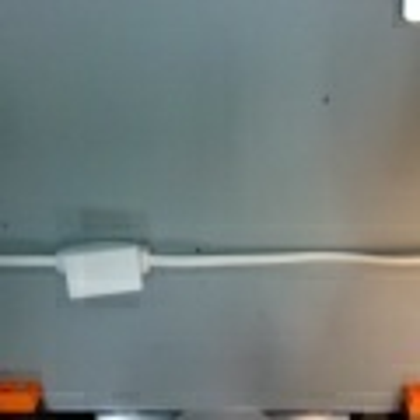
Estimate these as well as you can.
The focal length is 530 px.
(1) What's the depth of the white block-shaped adapter in this frame, in inches? Return JSON.
Solution: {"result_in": 12.8}
(2) Does a 0.7 in opening suffice to grasp the white block-shaped adapter across its width? Return JSON.
Solution: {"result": false}
(3) Sanity check: how long is the white block-shaped adapter really, in inches? Return JSON.
Solution: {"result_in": 2.2}
